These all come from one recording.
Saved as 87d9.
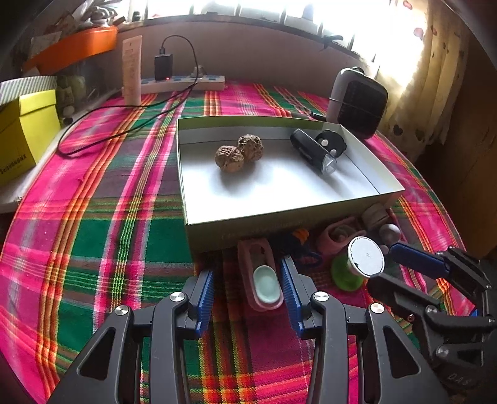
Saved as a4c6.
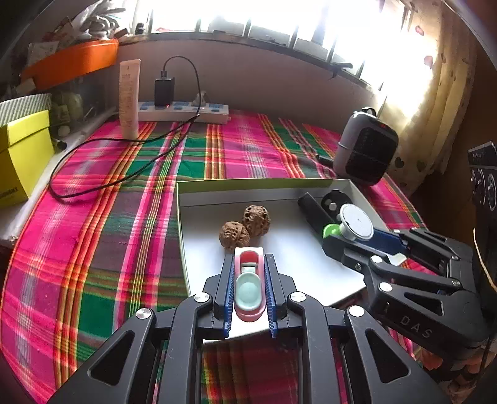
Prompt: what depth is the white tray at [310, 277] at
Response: 17.5 cm

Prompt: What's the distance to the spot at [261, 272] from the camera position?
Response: 10.9 cm

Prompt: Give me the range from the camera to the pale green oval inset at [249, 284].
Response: 10.3 cm

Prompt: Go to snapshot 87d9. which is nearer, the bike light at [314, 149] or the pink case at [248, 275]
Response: the pink case

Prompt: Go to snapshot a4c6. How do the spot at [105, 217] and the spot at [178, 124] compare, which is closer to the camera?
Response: the spot at [105, 217]

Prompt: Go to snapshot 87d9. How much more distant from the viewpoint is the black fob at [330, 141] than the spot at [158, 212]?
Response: 8.4 cm

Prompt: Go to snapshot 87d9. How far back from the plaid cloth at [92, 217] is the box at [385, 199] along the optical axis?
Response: 3.5 cm

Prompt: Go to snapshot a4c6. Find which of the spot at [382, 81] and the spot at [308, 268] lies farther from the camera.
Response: the spot at [382, 81]

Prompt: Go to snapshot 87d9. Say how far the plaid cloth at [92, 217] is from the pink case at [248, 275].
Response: 14.5 cm

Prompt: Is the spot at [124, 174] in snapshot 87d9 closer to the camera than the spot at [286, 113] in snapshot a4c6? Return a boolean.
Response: true

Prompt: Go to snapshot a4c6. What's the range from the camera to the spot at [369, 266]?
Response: 9.8 cm

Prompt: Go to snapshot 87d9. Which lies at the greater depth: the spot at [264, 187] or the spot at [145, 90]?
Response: the spot at [145, 90]

